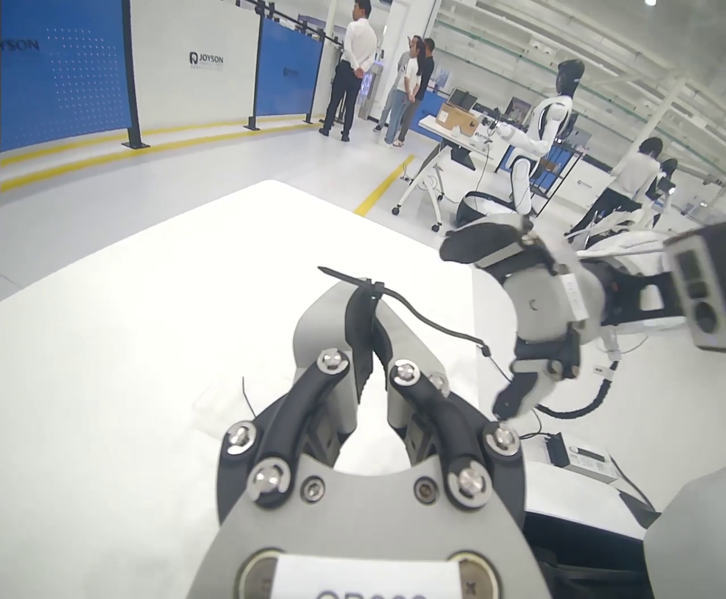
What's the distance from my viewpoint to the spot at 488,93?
475.8cm.
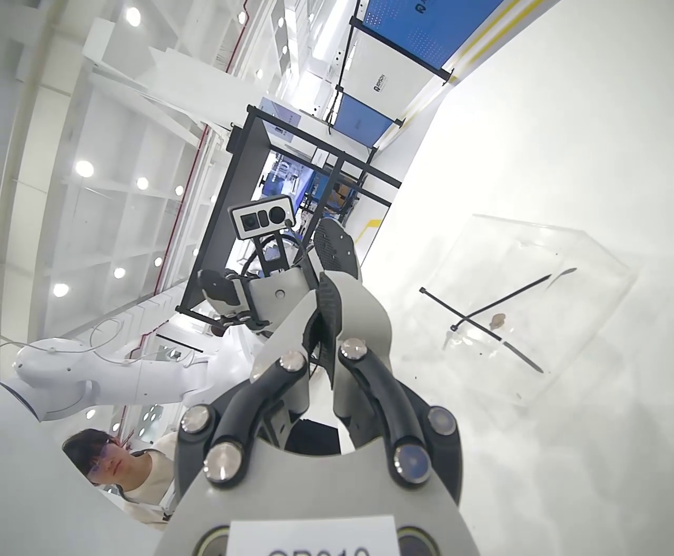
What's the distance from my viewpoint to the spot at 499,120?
29.2cm.
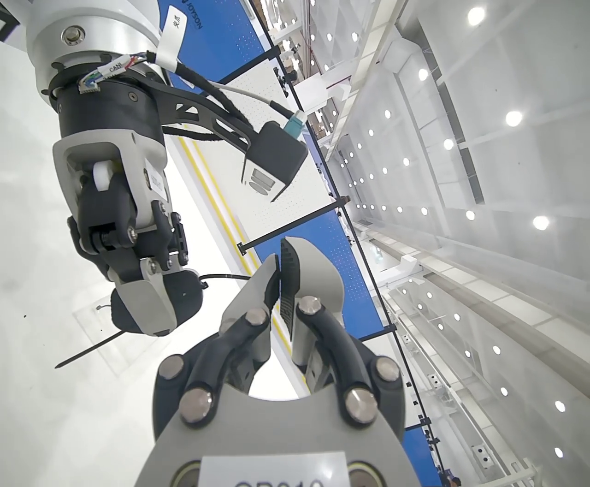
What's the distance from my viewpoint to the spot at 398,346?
238.2cm.
